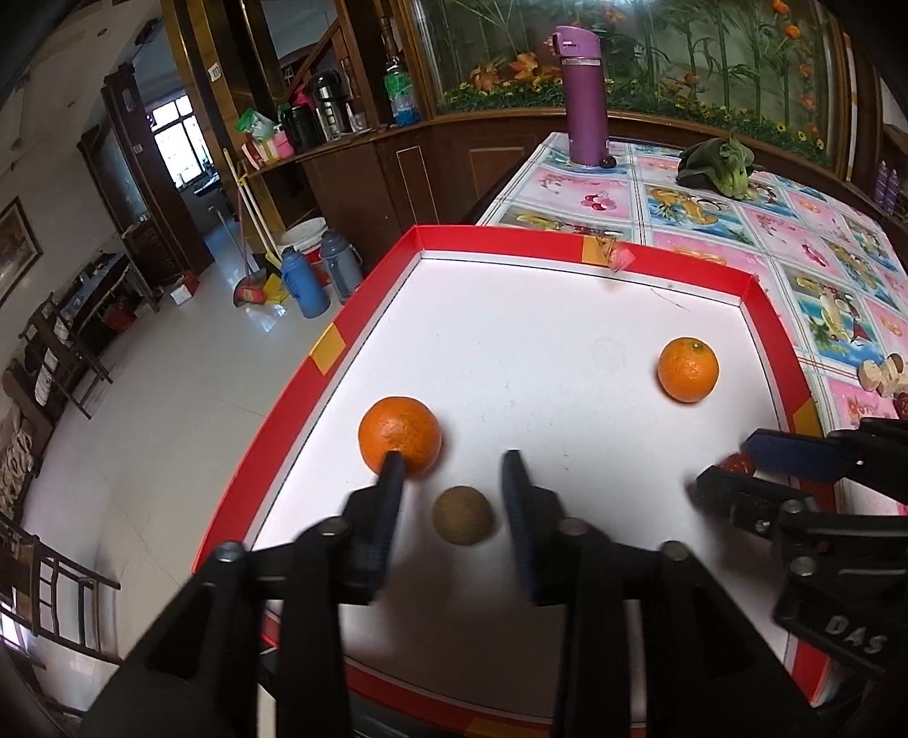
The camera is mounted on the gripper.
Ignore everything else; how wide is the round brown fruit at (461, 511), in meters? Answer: 0.022 m
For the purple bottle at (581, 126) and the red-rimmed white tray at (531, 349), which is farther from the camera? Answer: the purple bottle
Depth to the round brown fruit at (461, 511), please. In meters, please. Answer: 0.112 m
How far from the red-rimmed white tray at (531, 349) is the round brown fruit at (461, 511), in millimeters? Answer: 98 mm
